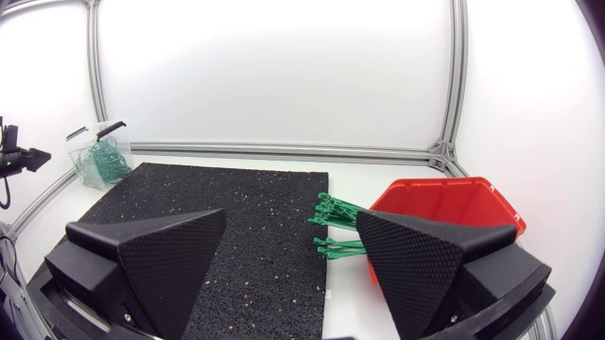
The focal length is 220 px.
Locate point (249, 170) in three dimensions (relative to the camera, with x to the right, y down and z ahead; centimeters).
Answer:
(-11.5, 2.9, 54.4)

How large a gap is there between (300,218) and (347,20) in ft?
1.621

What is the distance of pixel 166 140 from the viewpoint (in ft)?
2.299

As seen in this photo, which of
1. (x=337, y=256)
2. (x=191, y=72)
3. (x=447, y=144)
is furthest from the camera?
(x=191, y=72)

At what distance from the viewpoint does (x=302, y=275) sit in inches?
10.81

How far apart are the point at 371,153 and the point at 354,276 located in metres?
0.377

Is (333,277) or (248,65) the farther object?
(248,65)

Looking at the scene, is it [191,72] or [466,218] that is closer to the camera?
[466,218]

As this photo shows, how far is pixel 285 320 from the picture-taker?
21.1 cm

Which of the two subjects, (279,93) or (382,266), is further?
(279,93)

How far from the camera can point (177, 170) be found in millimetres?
550

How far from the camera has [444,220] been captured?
0.298m

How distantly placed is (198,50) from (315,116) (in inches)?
16.02

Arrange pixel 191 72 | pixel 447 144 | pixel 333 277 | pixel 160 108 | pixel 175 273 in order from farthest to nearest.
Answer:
pixel 160 108 → pixel 191 72 → pixel 447 144 → pixel 333 277 → pixel 175 273

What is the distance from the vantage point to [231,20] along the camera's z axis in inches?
19.41

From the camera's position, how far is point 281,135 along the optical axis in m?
0.639

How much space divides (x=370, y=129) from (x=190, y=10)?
0.656m

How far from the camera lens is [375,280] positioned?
19.4 cm

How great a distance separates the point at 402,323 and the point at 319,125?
0.578 meters

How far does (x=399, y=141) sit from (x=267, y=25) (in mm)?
501

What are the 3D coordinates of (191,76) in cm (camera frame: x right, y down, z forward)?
(-32.0, -26.0, 58.2)

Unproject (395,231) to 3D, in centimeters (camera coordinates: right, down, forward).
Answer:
(3.6, 2.6, 6.7)

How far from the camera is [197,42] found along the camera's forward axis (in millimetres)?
529
